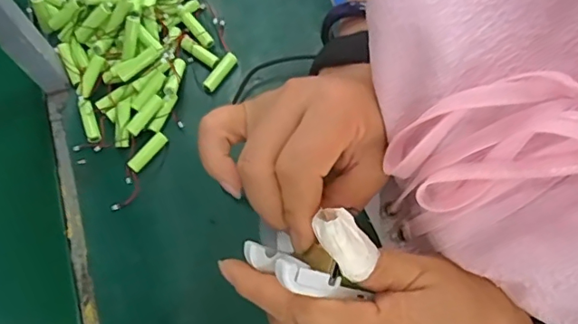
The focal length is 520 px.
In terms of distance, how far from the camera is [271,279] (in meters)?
0.243

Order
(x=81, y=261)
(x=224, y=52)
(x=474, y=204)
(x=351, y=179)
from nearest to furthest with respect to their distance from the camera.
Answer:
(x=474, y=204)
(x=351, y=179)
(x=81, y=261)
(x=224, y=52)

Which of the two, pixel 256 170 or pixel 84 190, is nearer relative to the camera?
pixel 256 170

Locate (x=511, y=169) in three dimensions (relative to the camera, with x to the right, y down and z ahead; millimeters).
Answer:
(91, 3, 215)

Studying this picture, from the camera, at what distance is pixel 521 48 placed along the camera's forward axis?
0.223 metres

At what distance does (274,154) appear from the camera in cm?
24.0

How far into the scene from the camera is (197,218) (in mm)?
548

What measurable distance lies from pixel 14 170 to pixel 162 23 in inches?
16.91

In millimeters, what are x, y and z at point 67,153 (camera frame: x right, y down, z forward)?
(-244, -9, 577)

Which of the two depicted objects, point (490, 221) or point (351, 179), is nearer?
point (490, 221)

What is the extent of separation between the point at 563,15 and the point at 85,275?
1.596ft

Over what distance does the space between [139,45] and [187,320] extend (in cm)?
30.1

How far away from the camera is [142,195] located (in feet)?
1.807

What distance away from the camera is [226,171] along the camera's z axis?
0.265 metres

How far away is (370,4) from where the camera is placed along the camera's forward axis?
0.244 metres

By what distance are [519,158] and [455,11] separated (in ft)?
0.223

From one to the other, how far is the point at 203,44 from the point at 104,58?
0.110 metres

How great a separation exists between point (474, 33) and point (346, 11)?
4.70 inches

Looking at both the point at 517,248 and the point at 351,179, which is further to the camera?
the point at 351,179

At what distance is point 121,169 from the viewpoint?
0.558 metres

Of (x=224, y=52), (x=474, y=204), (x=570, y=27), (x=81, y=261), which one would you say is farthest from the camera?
(x=224, y=52)

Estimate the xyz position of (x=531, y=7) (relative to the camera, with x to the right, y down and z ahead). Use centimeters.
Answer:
(9.9, -6.3, 21.5)

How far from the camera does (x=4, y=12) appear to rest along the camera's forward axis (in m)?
0.485
